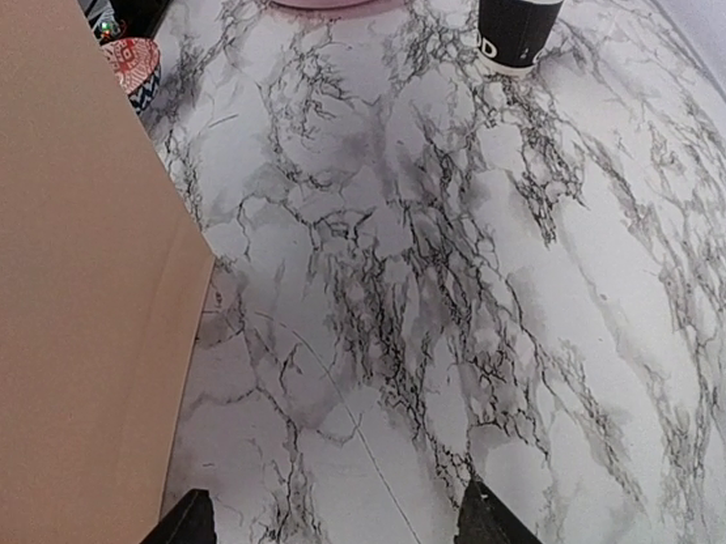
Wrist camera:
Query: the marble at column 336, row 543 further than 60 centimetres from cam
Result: no
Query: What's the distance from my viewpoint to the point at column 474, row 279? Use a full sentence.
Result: The distance from the camera to the point at column 474, row 279 is 30.5 centimetres.
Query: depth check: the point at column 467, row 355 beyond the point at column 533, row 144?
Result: no
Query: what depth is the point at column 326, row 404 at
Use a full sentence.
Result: The point at column 326, row 404 sits 26.7 centimetres from the camera.
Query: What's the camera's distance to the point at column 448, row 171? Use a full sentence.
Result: As far as I can tell, the point at column 448, row 171 is 34.8 centimetres from the camera.
